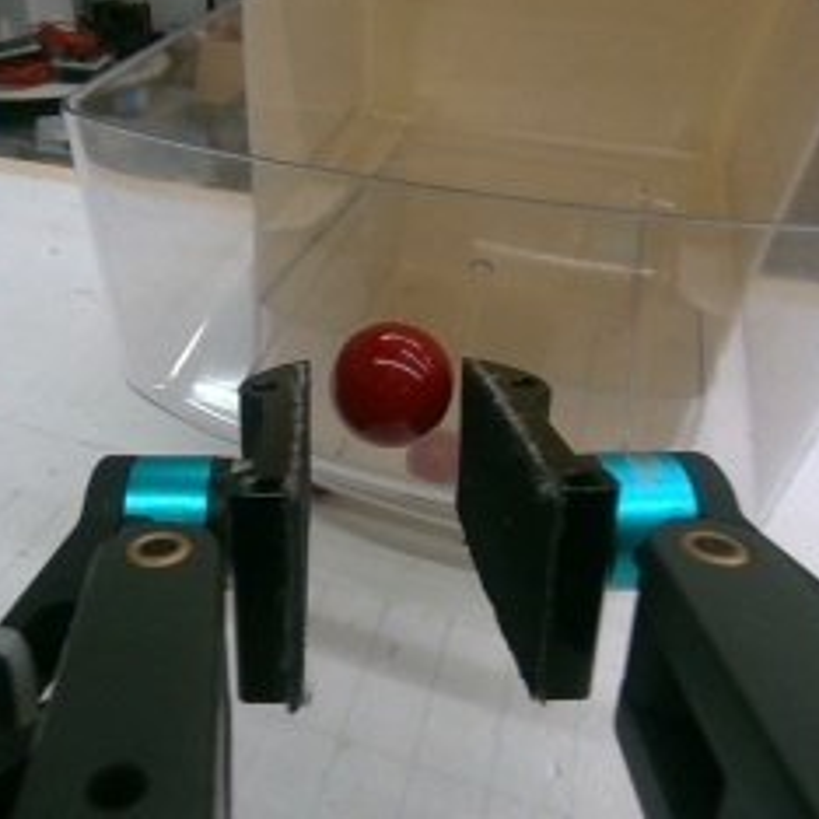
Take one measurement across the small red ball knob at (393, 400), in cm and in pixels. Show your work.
True size: about 2.0 cm
Edge pixels: (393, 323), (393, 446)
Apparent size = 446 - 323 = 123 px
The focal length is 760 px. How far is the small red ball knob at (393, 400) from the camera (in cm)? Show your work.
Depth = focal length * true size / apparent size = 760 * 2.0 / 123 = 12.4 cm
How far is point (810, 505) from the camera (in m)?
0.271
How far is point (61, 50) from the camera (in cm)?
243.9
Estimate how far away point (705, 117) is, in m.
0.324
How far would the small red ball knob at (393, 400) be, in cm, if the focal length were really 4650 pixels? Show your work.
Depth = focal length * true size / apparent size = 4650 * 2.0 / 123 = 75.6 cm
